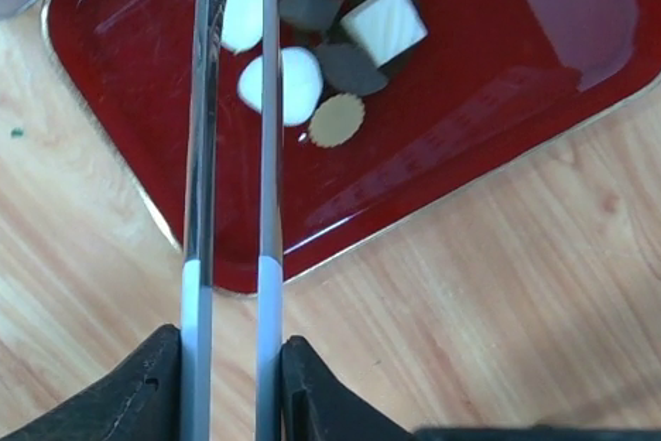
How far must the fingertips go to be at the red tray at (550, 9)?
22.2 centimetres
